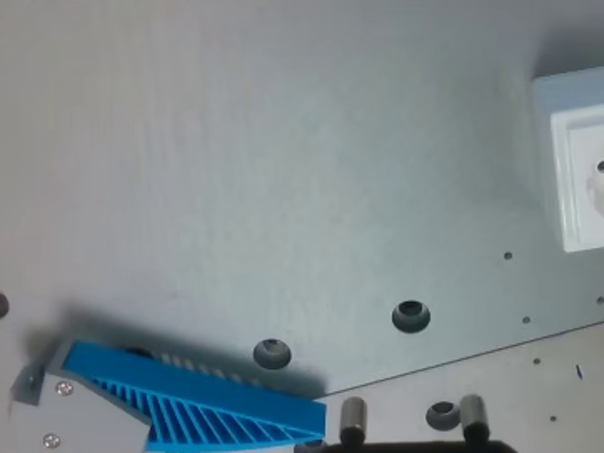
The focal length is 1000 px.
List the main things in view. white socket, blue ribbed gripper finger, two metal pins, grey metal surface with holes
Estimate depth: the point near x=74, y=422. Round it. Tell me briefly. Depth: 0.46 meters.
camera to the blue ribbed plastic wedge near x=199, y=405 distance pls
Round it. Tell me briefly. Close to 0.46 meters.
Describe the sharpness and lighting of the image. slightly blurry, with soft shadows
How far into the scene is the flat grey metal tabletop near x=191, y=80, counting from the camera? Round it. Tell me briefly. 0.43 meters, roughly.
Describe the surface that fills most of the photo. flat grey metal with round holes
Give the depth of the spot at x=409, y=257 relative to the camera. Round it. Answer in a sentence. The depth is 0.46 meters.
